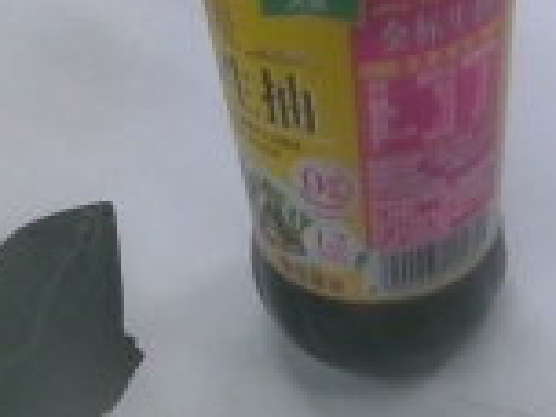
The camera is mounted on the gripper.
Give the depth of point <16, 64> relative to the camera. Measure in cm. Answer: 35
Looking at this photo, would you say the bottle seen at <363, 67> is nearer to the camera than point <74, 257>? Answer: No
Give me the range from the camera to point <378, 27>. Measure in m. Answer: 0.13
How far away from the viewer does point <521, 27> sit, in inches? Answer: 12
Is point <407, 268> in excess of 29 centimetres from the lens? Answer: No
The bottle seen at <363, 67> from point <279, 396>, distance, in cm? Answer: 10
